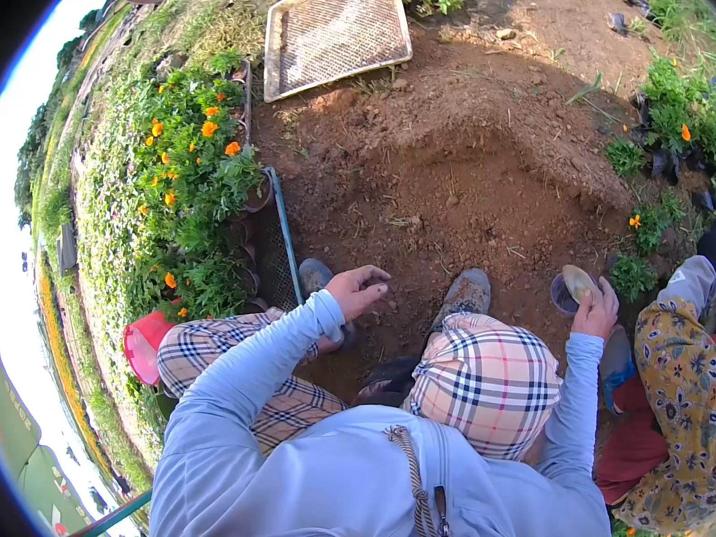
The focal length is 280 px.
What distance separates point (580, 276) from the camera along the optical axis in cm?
36.4

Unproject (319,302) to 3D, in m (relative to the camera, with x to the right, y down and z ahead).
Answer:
(-0.051, 0.045, 0.361)

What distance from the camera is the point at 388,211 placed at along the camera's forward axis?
0.62m

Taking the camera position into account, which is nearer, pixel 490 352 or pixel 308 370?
pixel 490 352

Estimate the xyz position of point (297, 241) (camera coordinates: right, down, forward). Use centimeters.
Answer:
(-15.9, -7.0, 71.5)

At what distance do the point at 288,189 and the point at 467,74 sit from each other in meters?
0.54

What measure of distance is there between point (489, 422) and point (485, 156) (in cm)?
45.7

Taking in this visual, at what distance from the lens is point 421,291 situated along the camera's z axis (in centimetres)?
62.2

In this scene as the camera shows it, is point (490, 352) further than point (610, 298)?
No

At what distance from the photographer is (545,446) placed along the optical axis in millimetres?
294

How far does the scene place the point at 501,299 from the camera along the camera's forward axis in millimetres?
555

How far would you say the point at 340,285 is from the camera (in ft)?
1.25

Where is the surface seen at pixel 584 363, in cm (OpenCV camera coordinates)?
(35.3, 14.9, 30.5)

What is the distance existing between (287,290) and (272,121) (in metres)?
0.49

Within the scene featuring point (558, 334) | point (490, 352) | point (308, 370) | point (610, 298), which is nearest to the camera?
point (490, 352)

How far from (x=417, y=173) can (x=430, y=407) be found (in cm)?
45.7

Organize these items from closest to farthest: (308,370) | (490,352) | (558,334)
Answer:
1. (490,352)
2. (558,334)
3. (308,370)

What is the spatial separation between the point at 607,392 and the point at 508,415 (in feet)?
2.00

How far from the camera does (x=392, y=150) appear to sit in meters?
0.52

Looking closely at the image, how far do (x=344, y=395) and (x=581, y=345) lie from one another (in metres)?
0.64

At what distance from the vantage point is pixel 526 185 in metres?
0.46

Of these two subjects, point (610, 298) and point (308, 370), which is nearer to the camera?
point (610, 298)

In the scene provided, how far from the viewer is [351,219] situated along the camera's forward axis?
64.7 cm
